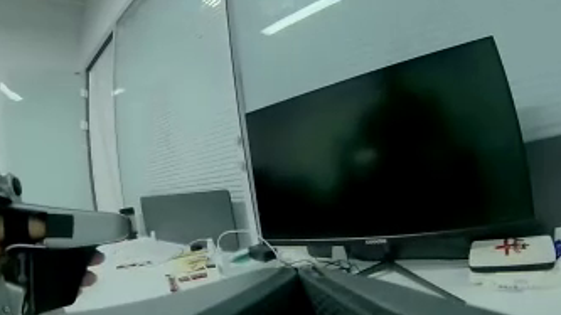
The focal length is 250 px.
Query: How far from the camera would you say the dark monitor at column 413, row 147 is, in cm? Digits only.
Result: 47.1
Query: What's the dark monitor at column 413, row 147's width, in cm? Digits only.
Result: 34.6
